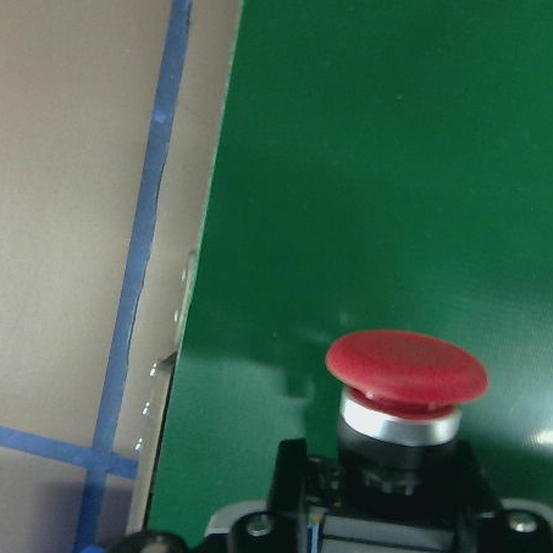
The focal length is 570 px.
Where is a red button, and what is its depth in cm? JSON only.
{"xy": [414, 375], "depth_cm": 13.4}
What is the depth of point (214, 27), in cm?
24.9
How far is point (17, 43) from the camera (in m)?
0.253
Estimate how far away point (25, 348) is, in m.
0.271
